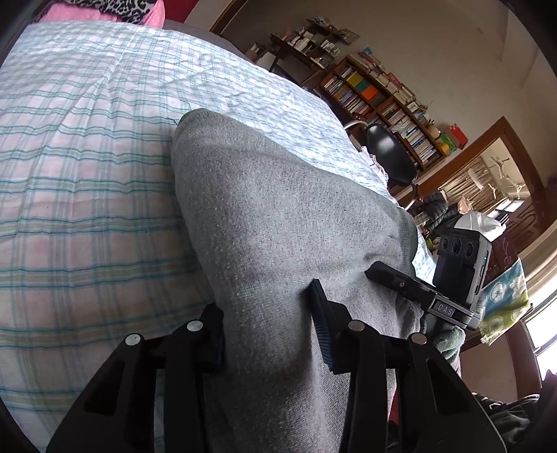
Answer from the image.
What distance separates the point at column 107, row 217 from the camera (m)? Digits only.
0.114
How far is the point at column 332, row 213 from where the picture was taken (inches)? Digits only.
6.0
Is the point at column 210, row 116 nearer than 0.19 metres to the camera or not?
Yep.
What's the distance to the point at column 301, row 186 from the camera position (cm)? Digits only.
13.9
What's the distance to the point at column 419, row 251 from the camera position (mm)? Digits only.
534
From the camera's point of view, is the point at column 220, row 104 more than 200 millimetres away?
Yep.
